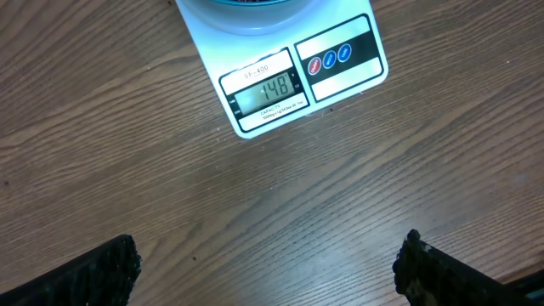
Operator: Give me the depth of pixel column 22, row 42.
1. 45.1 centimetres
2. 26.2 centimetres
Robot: 2
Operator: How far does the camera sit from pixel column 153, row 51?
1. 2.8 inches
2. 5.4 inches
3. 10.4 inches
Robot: 3
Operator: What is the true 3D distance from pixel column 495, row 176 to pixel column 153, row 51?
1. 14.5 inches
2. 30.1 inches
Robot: 1
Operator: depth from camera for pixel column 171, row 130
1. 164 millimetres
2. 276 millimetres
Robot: 2
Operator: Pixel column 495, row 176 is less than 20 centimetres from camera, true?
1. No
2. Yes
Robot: 1
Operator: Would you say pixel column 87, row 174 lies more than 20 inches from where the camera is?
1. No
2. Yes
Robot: 1
